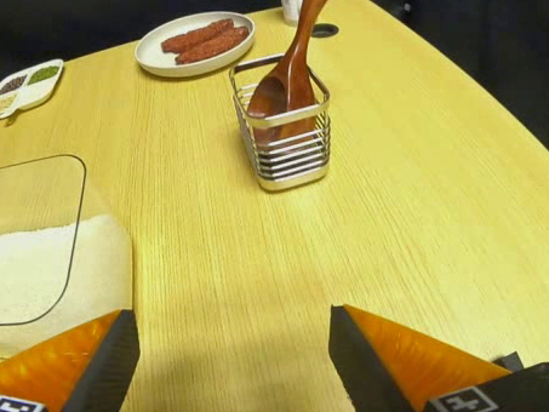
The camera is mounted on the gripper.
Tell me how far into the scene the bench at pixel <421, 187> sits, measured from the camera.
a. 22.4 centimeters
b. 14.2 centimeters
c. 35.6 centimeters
c
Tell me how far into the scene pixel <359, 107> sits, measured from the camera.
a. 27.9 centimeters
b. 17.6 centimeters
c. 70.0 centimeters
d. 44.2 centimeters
d
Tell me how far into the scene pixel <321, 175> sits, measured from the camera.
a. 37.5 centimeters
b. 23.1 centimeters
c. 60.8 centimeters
a
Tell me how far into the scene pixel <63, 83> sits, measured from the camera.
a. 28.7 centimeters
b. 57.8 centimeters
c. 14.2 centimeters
b
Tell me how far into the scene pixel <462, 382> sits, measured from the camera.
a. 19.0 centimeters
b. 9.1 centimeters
b
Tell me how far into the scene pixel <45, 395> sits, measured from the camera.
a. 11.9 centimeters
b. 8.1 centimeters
b
